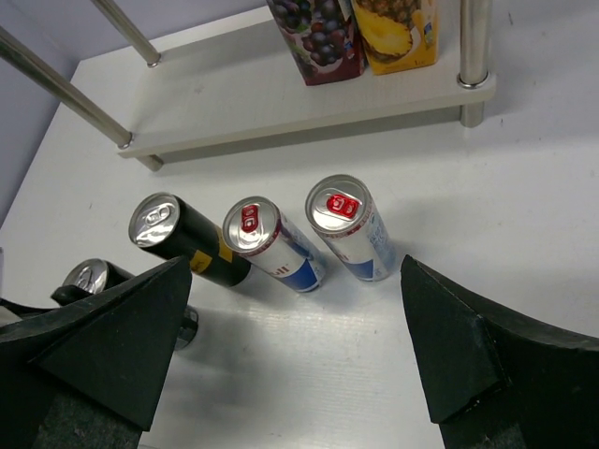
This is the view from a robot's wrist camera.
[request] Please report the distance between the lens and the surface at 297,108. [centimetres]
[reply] 43.3 centimetres.
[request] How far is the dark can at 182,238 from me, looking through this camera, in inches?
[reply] 12.9 inches.
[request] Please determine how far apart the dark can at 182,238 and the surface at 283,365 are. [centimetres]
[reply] 16.7 centimetres.
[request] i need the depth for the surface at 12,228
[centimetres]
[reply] 65.9 centimetres.
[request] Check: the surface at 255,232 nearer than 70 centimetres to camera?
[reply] Yep.
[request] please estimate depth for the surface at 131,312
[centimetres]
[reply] 10.1 centimetres.
